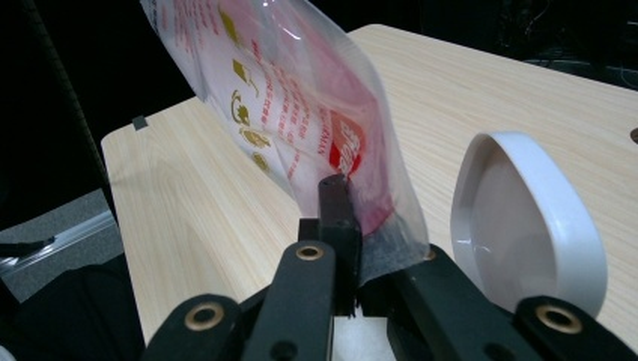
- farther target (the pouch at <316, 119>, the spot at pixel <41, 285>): The spot at pixel <41, 285>.
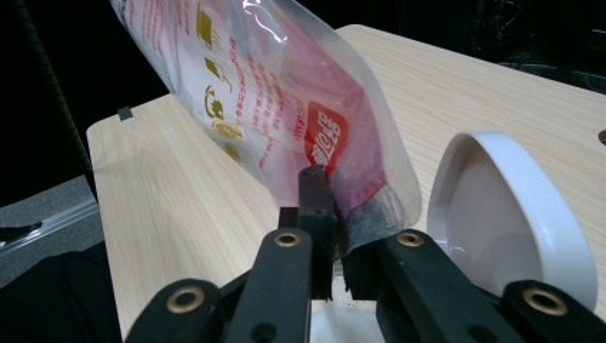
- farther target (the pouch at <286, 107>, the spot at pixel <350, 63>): The pouch at <286, 107>.
